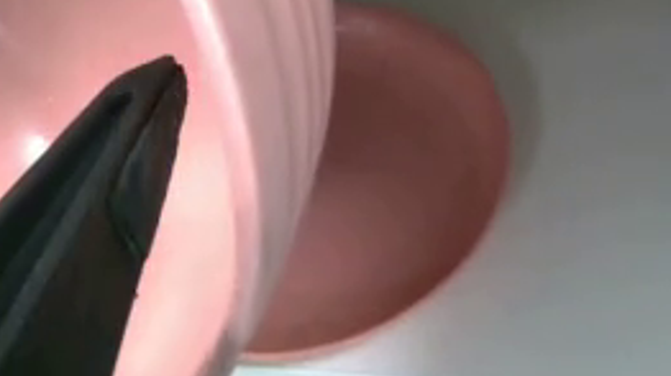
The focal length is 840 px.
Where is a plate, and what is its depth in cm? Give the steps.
Pixel: (403, 157)
Edge pixels: (357, 340), (440, 28)
Apparent size = √((440 - 357)² + (340 - 28)²) = 323 px
Actual size ≈ 12.2 cm
Distance from the camera = focal length · actual size / apparent size = 840 · 12.2 / 323 = 31.7 cm
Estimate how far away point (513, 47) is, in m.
0.348
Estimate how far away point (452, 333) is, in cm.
27.9
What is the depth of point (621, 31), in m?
0.347
